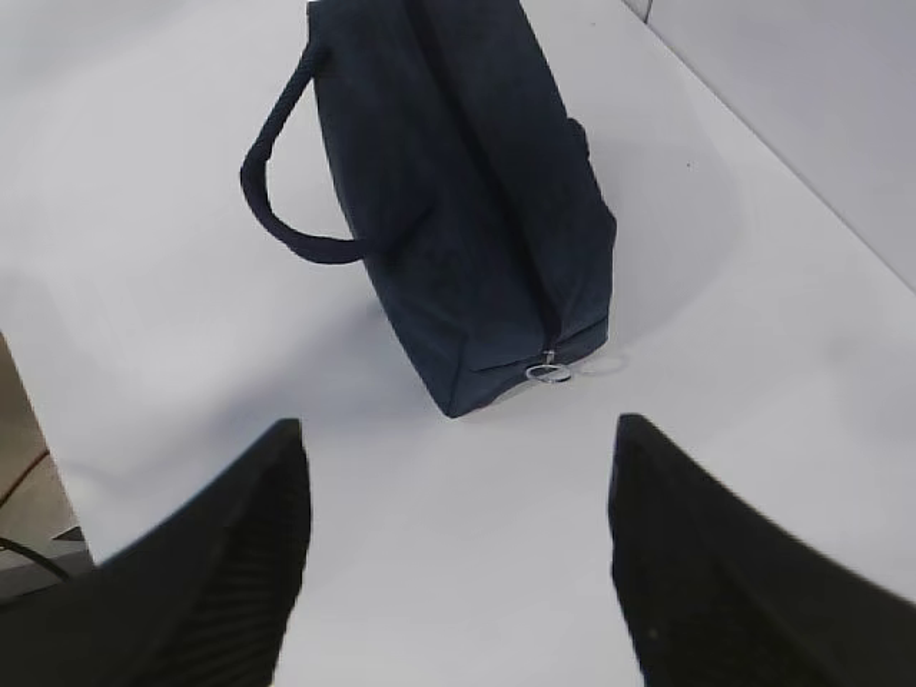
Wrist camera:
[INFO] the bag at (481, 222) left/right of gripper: right
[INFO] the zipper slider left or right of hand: right
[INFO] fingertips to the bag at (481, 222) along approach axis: 9.5 inches
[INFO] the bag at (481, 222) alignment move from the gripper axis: 0.7 inches to the right, then 1.2 inches down
